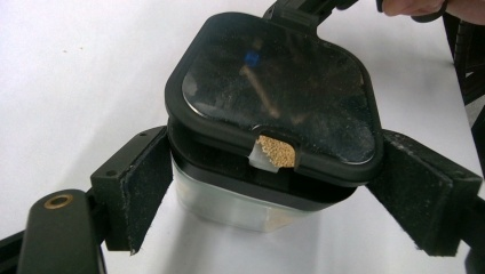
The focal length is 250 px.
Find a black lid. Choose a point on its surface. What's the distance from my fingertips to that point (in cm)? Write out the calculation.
Where the fingertips would meet: at (264, 141), depth ≈ 11.2 cm
Black lid: at (264, 81), depth ≈ 8.2 cm
Forward = object depth - fingertip depth = 8.2 - 11.2 = -3.0 cm
Right of the fingertips ≈ -0.2 cm
Down from the fingertips ≈ -2.0 cm
Total distance = √(forward² + right² + down²) = √((-3.0)² + (-0.2)² + (-2.0)²) = 3.6 cm
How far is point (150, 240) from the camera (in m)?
0.141
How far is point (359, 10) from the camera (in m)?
0.292
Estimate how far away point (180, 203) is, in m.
0.153
